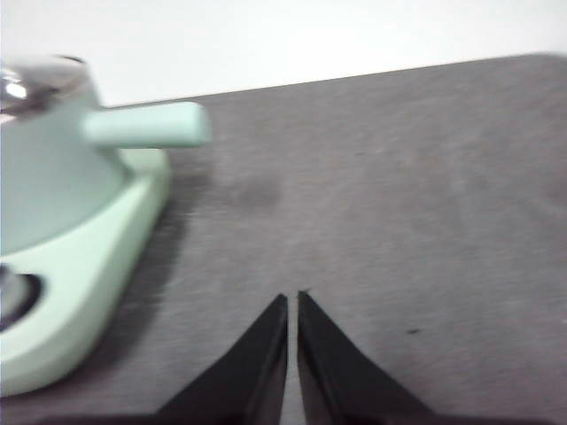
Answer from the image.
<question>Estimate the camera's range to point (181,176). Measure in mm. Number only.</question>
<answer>449</answer>
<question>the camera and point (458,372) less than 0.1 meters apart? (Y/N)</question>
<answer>N</answer>
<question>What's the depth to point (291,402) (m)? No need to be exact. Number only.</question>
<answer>0.22</answer>
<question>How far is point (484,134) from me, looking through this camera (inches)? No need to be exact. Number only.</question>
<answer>17</answer>
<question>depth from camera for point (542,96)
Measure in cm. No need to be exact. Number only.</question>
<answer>51</answer>
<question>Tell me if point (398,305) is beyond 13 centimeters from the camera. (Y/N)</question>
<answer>Y</answer>
